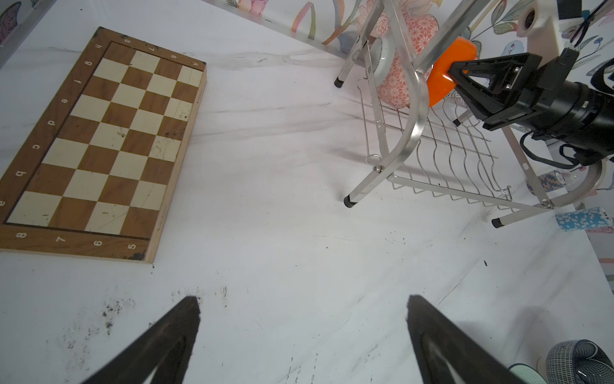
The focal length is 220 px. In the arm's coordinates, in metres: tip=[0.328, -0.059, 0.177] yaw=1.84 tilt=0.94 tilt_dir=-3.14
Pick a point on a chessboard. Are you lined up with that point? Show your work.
Chessboard: pixel (88, 181)
Spot straight below the gripper: (254, 298)
Offset right in the picture ≈ -0.165 m
Offset up in the picture ≈ 0.094 m
Picture right, in the arm's axes = (cos(yaw), sin(yaw)) = (cos(1.84), sin(1.84)) = (-0.266, 0.964)
Picture up, in the arm's axes = (-sin(yaw), cos(yaw)) = (-0.964, -0.266)
Move = offset right × picture right + offset up × picture up = -0.165 × (-0.266, 0.964) + 0.094 × (-0.964, -0.266) = (-0.047, -0.184) m
Goal = tip + move = (0.328, -0.059) + (-0.047, -0.184) = (0.281, -0.243) m
Distance to move = √((-0.047)² + (-0.184)²) = 0.190 m
Lined up (within 0.02 m)? 0.190 ≥ 0.02, so no
